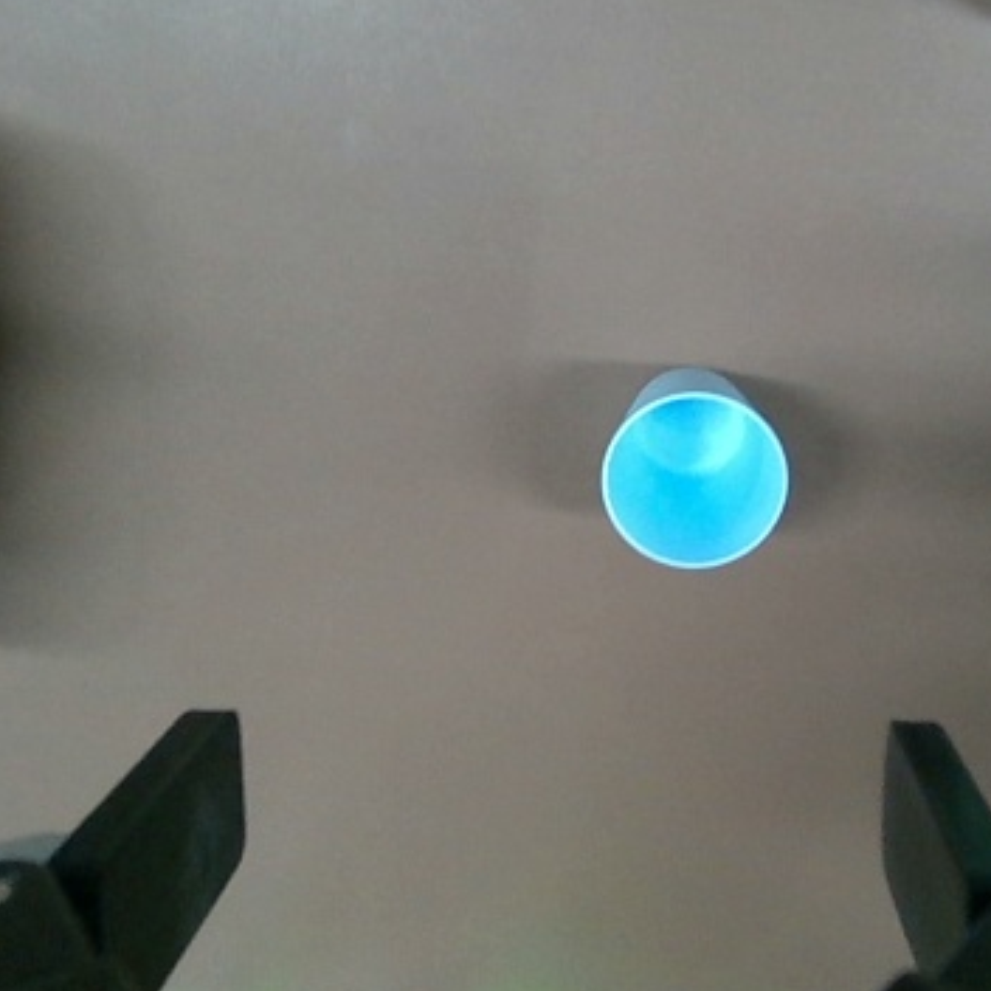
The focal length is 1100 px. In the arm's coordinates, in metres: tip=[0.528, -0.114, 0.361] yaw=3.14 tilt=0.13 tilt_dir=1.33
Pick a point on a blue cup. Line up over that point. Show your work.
Blue cup: at (696, 465)
Going straight down, the gripper lands at: (635, 333)
Error right in the picture ≈ 0.029 m
Error up in the picture ≈ -0.066 m
Picture right, in the arm's axes = (cos(yaw), sin(yaw)) = (cos(3.14), sin(3.14)) = (-1.000, 0.002)
Picture up, in the arm's axes = (-sin(yaw), cos(yaw)) = (-0.002, -1.000)
Move = error right × picture right + error up × picture up = 0.029 × (-1.000, 0.002) + (-0.066) × (-0.002, -1.000) = (-0.029, 0.066) m
Target = tip + move = (0.528, -0.114) + (-0.029, 0.066) = (0.499, -0.048) m
Length of the move = √((-0.029)² + 0.066²) = 0.072 m
Lined up before moving (within 0.02 m)? 0.072 ≥ 0.02, so no
